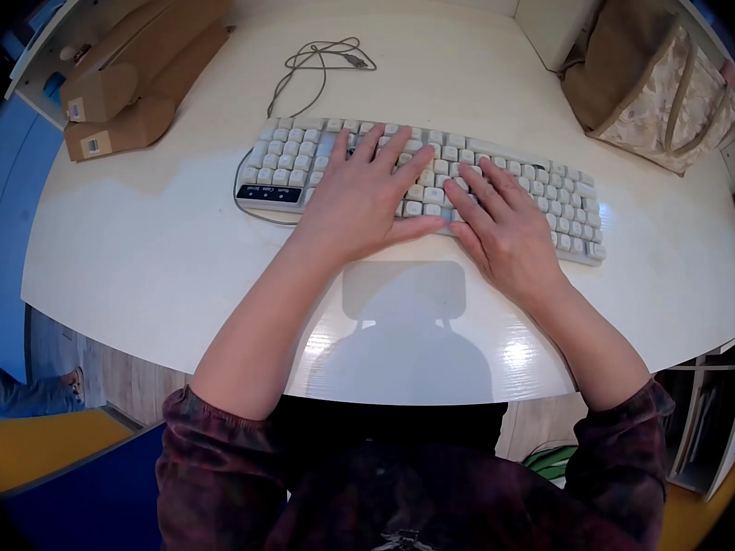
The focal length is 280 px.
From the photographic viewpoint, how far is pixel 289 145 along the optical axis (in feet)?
0.918

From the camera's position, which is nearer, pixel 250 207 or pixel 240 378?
pixel 240 378

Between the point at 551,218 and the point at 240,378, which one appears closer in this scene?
the point at 240,378

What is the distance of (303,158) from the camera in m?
0.276

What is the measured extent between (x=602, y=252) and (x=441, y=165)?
215 mm

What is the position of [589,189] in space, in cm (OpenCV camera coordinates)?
(27.5, -10.5, 25.8)

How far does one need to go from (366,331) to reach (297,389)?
0.299 ft

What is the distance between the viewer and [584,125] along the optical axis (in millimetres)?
290

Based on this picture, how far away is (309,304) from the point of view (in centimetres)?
23.3

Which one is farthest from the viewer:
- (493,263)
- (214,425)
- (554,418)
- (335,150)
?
(554,418)

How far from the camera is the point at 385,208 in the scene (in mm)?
239

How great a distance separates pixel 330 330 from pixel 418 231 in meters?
0.124

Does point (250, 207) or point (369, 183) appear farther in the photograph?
point (250, 207)

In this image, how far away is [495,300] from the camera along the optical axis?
264 mm

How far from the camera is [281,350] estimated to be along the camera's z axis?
0.229 meters

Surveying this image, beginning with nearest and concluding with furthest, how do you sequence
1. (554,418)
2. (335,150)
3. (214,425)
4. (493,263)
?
(214,425), (493,263), (335,150), (554,418)

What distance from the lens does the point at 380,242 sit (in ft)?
0.804

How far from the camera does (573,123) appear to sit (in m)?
0.299

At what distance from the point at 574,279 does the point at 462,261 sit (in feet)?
0.510

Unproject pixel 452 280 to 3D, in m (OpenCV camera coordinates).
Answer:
(0.084, 0.005, 0.270)

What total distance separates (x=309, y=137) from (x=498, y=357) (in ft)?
1.010

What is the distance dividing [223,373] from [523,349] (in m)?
0.286

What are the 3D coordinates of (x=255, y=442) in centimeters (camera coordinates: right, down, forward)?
(-10.0, 15.0, 20.7)
